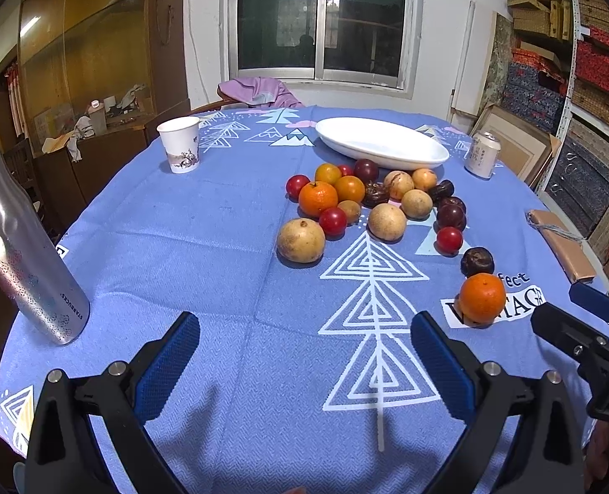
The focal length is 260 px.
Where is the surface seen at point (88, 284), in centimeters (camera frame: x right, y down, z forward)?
(-23.8, 4.2, 20.9)

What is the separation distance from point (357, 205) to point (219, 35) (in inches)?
58.73

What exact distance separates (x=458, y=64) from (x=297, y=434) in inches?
73.27

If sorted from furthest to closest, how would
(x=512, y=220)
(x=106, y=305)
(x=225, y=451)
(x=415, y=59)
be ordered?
(x=415, y=59) → (x=512, y=220) → (x=106, y=305) → (x=225, y=451)

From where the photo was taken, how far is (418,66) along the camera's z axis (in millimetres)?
1169

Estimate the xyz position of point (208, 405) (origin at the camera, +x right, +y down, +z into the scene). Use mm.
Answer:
(-67, 111, 146)

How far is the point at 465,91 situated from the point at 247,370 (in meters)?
1.852

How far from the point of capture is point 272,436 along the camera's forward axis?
0.442 ft

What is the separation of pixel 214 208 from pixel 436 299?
0.277 metres

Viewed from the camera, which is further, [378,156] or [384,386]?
[378,156]

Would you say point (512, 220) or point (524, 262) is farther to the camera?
point (512, 220)

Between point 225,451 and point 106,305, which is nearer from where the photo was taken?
point 225,451

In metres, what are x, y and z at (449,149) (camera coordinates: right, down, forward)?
(0.355, -0.237, 0.528)

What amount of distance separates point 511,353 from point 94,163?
1.593 meters

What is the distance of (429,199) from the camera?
0.301 meters

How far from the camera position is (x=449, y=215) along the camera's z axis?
0.272 meters

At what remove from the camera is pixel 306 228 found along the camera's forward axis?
23.7 centimetres

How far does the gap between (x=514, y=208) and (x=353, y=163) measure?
12.39 inches

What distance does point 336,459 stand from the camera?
12.3 centimetres

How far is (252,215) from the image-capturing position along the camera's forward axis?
1.001 ft

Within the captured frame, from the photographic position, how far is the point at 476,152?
0.406m

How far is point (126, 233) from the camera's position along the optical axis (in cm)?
26.9

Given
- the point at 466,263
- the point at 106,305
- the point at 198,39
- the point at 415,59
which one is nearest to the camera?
the point at 106,305
